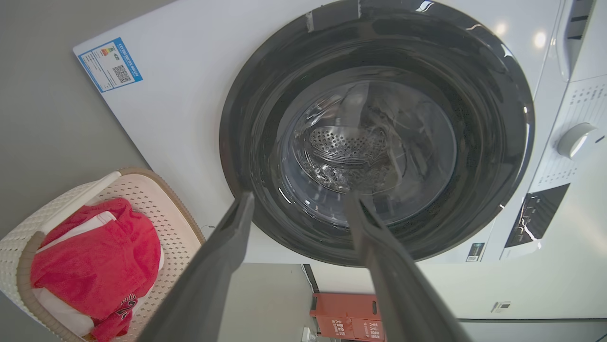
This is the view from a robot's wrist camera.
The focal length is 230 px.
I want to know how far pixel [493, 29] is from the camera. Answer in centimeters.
27.2
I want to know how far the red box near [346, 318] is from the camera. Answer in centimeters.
134.6
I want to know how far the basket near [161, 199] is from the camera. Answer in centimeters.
43.0
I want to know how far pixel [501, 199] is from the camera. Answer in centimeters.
36.6
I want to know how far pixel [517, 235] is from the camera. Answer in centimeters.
45.9
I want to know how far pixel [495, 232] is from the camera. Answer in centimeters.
46.0
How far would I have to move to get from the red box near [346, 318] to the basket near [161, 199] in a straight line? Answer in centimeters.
134.8
